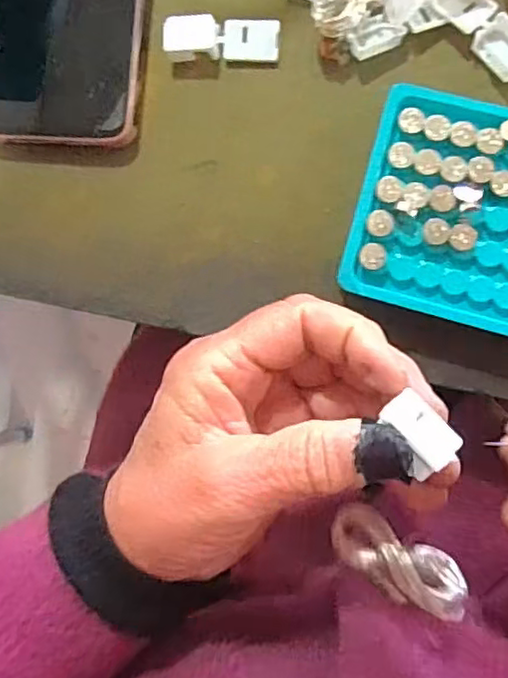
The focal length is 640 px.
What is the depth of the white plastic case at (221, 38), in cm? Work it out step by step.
Endpoints: (161, 37), (279, 40)
Actual size ≈ 5.7 cm
Size in pixels = √((279 - 161)² + (40 - 37)²) = 118 px
Distance = focal length · actual size / size in pixels = 640 · 5.7 / 118 = 30.9 cm
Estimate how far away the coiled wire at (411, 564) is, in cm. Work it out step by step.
Endpoints: (333, 522), (466, 608)
Actual size ≈ 6.1 cm
Size in pixels = √((466 - 333)² + (608 - 522)²) = 158 px
Distance = focal length · actual size / size in pixels = 640 · 6.1 / 158 = 24.7 cm
